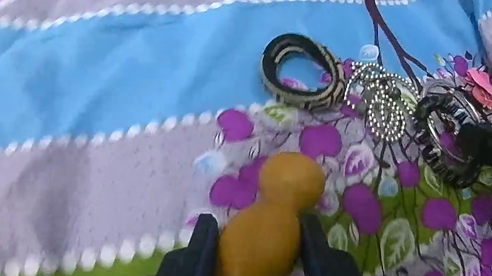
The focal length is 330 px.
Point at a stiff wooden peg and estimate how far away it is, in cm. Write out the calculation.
Position in the image: (260, 234)
Opposite edges: (218, 236), (290, 272)
Size in pixels = √((290 - 218)² + (272 - 236)²) = 80 px
Actual size ≈ 2.8 cm
Depth = focal length · actual size / size in pixels = 330 · 2.8 / 80 = 11.5 cm
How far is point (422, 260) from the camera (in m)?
0.146
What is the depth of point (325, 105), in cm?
17.5
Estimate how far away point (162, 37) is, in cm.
17.2
